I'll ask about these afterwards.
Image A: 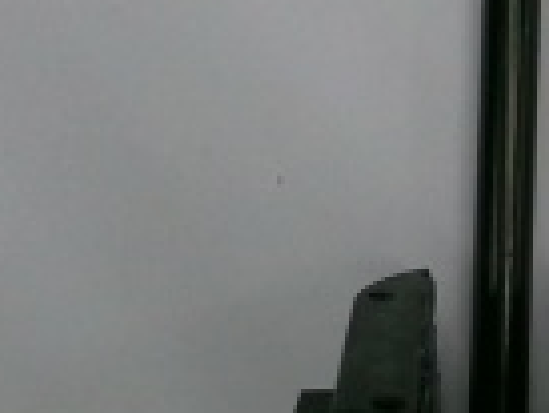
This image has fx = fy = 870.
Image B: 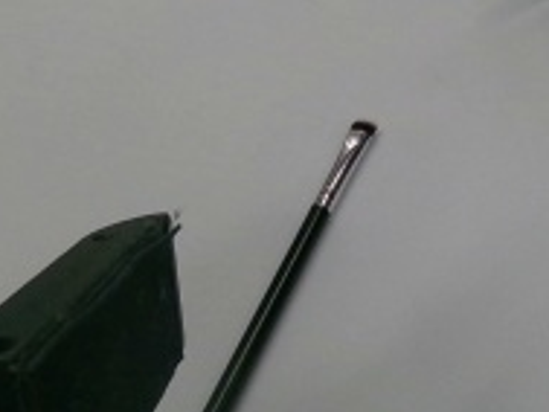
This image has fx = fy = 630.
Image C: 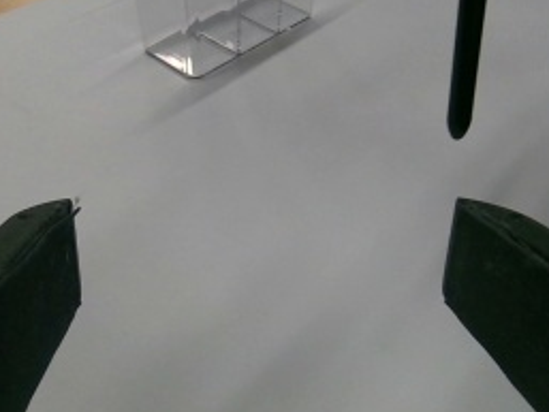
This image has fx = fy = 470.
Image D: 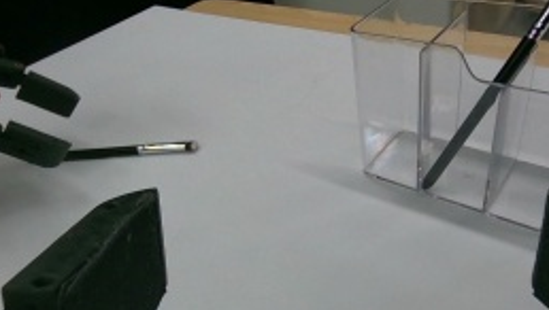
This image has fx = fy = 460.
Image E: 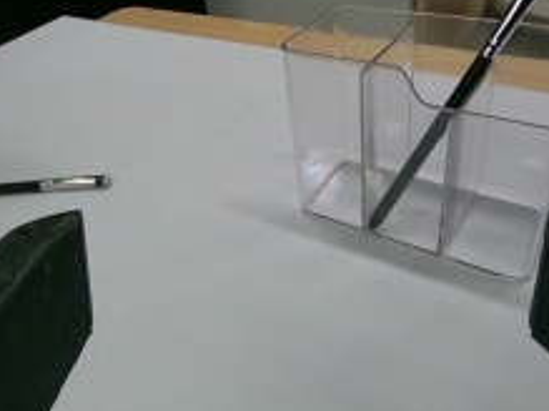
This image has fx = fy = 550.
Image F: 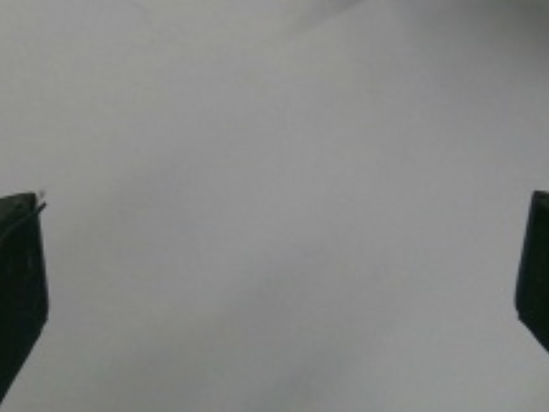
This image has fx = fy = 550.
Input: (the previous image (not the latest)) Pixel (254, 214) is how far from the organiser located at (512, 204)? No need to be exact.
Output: about 0.14 metres
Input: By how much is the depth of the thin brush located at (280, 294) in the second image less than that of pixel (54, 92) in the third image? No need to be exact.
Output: 0.08 metres
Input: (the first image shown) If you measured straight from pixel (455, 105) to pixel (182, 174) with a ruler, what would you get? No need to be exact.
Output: about 0.04 metres
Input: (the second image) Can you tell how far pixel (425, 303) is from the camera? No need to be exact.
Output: about 0.20 metres
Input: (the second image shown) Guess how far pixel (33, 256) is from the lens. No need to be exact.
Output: about 0.24 metres
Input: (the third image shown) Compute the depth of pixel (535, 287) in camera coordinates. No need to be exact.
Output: about 0.08 metres
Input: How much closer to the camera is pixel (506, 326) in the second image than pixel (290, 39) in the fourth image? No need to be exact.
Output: 0.32 metres
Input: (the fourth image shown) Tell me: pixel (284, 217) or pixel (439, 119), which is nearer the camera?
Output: pixel (439, 119)
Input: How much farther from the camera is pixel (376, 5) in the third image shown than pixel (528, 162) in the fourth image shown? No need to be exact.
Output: 0.16 metres
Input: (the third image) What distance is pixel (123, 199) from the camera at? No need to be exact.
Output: about 0.24 metres
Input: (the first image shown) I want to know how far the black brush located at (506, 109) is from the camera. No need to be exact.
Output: about 0.11 metres
